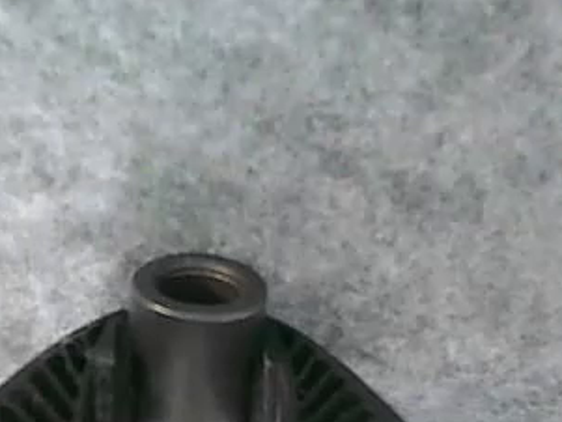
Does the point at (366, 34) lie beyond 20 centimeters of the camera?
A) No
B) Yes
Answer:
A)
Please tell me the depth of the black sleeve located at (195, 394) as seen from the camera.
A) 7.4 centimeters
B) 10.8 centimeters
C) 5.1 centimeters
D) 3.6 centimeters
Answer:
B)
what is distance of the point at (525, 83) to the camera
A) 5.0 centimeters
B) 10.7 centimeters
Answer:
B)
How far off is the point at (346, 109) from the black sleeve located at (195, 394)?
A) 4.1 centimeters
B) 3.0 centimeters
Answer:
A)
